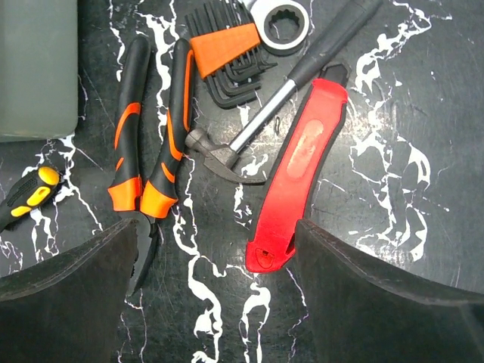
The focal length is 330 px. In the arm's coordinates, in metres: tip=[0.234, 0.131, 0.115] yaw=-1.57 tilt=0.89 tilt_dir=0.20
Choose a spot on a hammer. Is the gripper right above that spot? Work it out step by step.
Hammer: at (216, 162)
Going straight down, the gripper lands at: (245, 209)
Error right in the picture ~ -0.019 m
Error up in the picture ~ 0.035 m
Picture right, in the arm's axes = (cos(yaw), sin(yaw)) = (cos(-1.57), sin(-1.57)) = (0.001, -1.000)
Picture up, in the arm's axes = (-sin(yaw), cos(yaw)) = (1.000, 0.001)
Move = error right * picture right + error up * picture up = -0.019 * (0.001, -1.000) + 0.035 * (1.000, 0.001) = (0.035, 0.019) m
Target = tip + move = (0.234, 0.131) + (0.035, 0.019) = (0.269, 0.150) m
Distance to move = sqrt(0.035**2 + 0.019**2) = 0.040 m
Lined up (within 0.02 m)? 0.040 >= 0.02, so no
